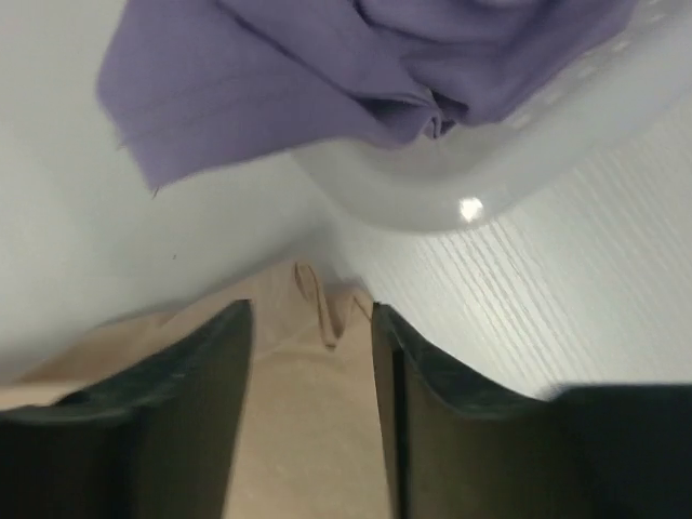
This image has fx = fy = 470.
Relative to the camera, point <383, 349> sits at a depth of 12.2 cm.
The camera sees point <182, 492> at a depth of 8.2 cm.
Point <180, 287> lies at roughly 25.2 cm from the camera.
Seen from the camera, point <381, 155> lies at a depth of 23.3 cm.
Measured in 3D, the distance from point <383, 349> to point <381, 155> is 13.5 cm.
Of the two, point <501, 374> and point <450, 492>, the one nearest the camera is point <450, 492>.
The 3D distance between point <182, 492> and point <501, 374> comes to 19.7 cm.
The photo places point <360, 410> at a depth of 25.4 cm.
